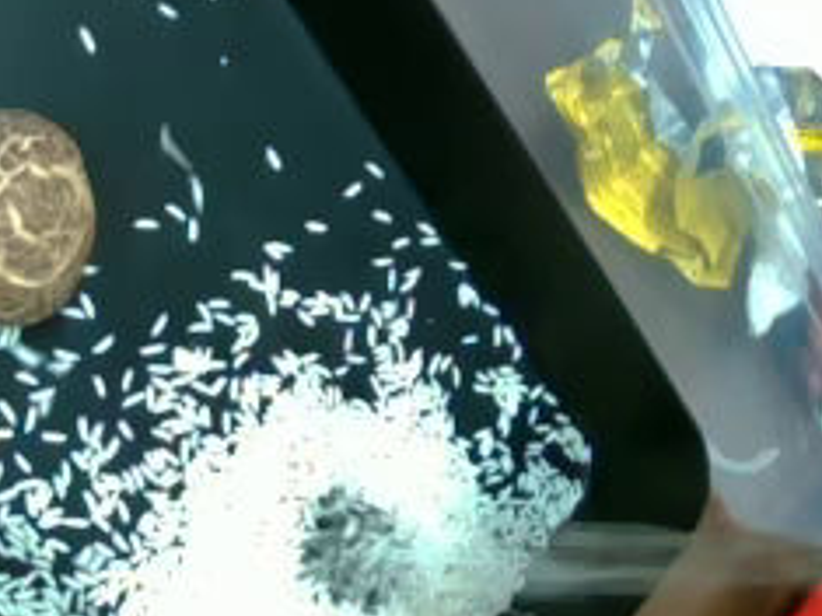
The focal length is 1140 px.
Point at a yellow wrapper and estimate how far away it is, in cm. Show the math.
Position in the image: (666, 201)
Opposite edges: (590, 58), (732, 269)
Apparent size = √((732 - 590)² + (269 - 58)²) = 254 px
True size ≈ 7.0 cm
Distance = focal length · true size / apparent size = 1140 · 7.0 / 254 = 31.4 cm
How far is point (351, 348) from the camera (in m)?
0.322
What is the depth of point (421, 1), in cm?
28.4
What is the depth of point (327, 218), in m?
0.317
